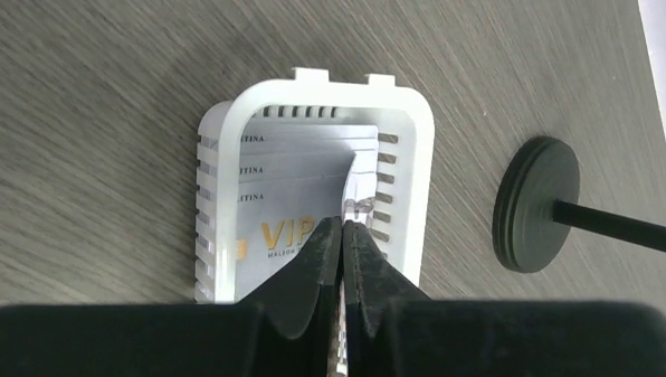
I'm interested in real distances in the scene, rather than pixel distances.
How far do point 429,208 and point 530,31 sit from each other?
0.15 meters

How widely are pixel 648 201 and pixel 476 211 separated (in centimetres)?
38.8

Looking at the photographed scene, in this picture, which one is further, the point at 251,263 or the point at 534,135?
the point at 534,135

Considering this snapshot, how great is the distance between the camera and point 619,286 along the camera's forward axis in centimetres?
57.9

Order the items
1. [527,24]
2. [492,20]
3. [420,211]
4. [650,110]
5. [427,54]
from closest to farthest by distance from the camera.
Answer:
[420,211] < [427,54] < [492,20] < [527,24] < [650,110]

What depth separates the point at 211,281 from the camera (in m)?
0.17

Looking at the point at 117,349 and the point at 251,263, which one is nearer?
the point at 117,349

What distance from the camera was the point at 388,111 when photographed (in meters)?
0.21

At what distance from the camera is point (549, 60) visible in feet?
1.16

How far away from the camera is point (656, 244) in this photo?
0.31 m

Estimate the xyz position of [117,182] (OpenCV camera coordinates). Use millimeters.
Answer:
(-77, -2, 176)

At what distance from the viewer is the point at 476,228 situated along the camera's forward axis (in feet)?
1.11

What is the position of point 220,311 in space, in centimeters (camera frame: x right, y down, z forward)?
(-0.8, 0.9, 3.5)

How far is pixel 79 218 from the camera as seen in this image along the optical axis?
0.559 feet

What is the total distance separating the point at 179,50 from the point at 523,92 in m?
0.25

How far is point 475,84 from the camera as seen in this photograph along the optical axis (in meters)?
0.30

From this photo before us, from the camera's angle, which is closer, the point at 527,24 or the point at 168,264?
the point at 168,264

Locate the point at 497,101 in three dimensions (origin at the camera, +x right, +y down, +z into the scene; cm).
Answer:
(11.2, -5.9, 32.1)

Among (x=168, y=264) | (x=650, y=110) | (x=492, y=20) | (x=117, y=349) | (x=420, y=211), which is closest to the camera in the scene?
(x=117, y=349)

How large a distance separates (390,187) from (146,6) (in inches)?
5.09

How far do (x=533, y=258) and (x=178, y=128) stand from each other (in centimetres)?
29.5

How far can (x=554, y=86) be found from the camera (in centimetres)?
36.8

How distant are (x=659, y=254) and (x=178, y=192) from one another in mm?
715
